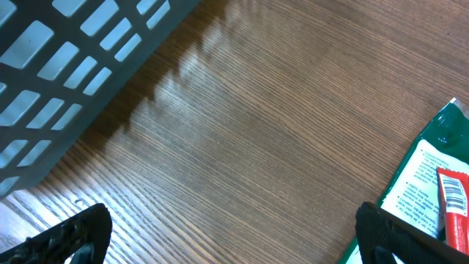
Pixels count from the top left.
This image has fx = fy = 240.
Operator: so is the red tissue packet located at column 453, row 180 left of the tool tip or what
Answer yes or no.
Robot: no
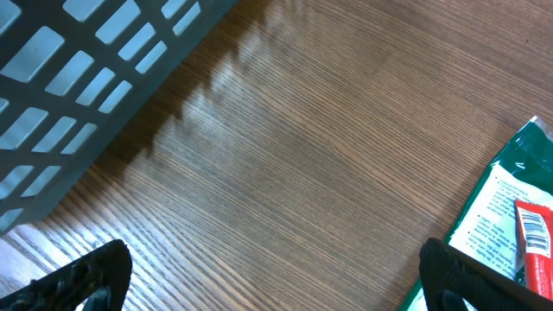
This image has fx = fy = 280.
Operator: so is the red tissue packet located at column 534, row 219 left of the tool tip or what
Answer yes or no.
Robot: no
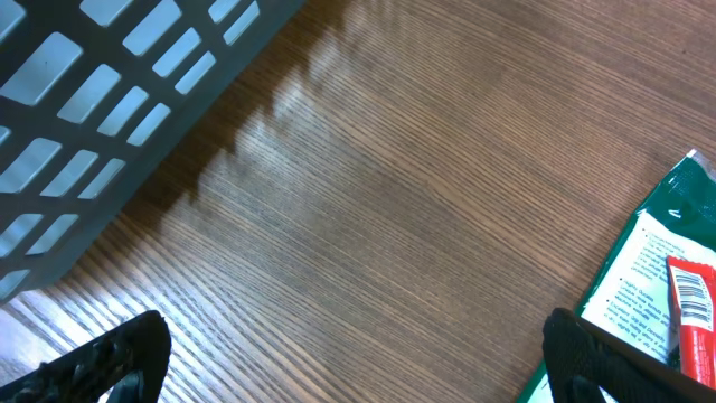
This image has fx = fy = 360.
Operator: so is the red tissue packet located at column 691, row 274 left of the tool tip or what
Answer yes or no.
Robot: no
